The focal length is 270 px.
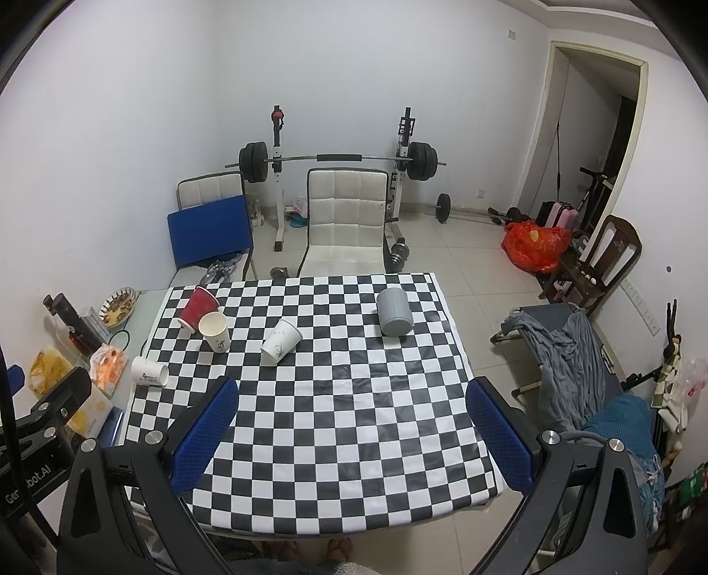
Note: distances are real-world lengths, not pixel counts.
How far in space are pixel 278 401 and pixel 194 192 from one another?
127.6 cm

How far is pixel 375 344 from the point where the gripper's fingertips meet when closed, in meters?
0.56

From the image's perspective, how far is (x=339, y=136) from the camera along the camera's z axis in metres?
2.02

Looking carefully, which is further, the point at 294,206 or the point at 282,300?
the point at 294,206

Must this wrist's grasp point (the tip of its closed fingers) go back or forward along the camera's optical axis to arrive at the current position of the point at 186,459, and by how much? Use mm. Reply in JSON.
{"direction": "back", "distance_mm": 65}

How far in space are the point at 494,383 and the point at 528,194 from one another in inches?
93.71

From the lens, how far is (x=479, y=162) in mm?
2313

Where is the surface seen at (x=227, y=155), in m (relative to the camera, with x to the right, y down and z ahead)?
(-1.077, -1.262, 1.954)

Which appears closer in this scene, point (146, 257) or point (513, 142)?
point (146, 257)

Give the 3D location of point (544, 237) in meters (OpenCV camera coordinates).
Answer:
(1.660, -0.543, 1.878)

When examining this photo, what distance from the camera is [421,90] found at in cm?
176.5

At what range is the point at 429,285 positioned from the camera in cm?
84.6

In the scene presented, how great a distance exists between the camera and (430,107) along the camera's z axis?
1884 mm

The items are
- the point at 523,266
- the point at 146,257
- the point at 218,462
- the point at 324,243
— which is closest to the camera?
the point at 218,462

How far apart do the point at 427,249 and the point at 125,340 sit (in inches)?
85.36

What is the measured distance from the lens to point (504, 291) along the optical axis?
1.93m

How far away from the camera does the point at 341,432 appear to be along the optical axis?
20.74 inches

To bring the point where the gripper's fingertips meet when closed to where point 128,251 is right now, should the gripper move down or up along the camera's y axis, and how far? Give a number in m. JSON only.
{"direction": "up", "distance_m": 0.242}

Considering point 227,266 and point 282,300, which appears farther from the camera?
point 227,266

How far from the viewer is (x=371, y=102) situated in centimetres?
183.3

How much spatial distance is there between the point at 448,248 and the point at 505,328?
42.31 inches

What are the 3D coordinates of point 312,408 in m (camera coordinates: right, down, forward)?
(-0.086, 0.236, 0.562)

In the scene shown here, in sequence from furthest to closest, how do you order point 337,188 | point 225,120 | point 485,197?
point 485,197 → point 225,120 → point 337,188

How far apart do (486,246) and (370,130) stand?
151.1 cm

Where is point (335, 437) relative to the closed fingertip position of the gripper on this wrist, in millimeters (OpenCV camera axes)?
(-36, 249, 389)

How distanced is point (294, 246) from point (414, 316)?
1624 millimetres

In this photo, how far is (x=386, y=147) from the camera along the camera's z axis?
7.063 feet
